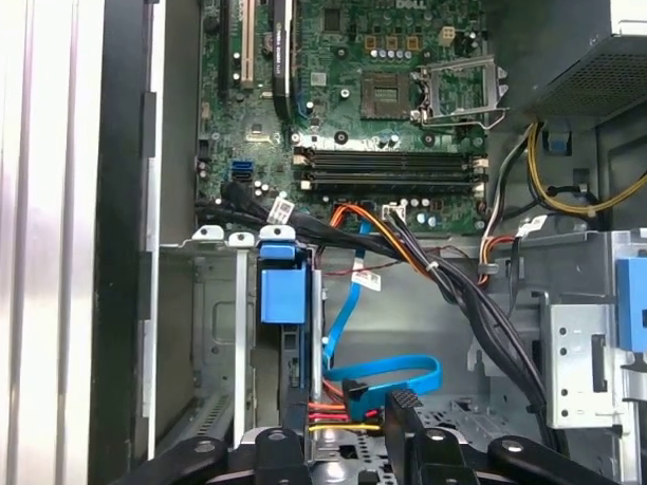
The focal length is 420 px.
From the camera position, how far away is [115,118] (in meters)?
0.192

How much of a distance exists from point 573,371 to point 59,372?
378 millimetres

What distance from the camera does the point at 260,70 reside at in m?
0.356

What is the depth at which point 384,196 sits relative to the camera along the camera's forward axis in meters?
0.349

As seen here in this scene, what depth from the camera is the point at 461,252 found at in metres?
0.359

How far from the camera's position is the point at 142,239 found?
19.2 cm

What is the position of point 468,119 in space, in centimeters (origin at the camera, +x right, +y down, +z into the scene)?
(12.4, -10.4, 35.6)

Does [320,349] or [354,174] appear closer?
[320,349]

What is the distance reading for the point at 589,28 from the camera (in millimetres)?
240

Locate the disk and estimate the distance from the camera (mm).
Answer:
(283,295), 206 mm

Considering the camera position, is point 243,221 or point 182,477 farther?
point 243,221

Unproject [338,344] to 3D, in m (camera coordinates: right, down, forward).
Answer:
(0.013, 0.089, 0.364)

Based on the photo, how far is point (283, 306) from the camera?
206 millimetres

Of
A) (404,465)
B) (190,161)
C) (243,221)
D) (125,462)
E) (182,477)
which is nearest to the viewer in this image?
(182,477)

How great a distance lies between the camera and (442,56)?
36.4 centimetres

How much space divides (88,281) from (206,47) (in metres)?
0.225

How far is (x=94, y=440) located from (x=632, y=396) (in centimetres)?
25.6

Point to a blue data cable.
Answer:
(384, 368)

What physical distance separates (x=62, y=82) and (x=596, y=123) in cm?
46.5
